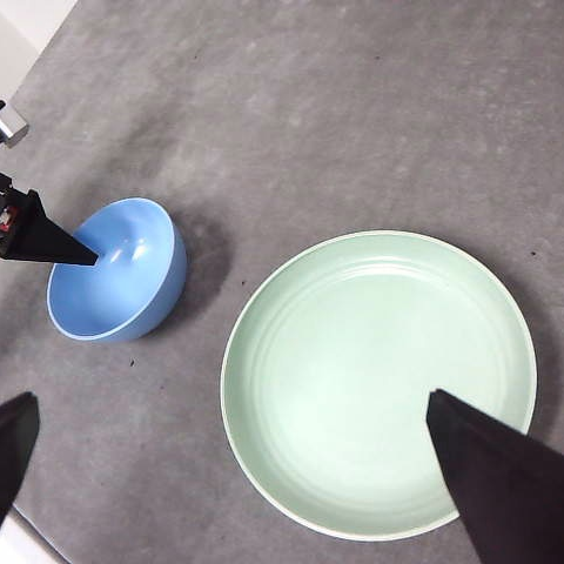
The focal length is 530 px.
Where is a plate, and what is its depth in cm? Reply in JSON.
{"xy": [376, 376], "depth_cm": 35.3}
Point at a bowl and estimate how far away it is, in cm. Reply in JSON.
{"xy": [120, 288], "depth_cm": 50.2}
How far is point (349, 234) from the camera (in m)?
0.383
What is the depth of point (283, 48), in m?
0.555
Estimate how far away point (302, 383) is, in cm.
37.4
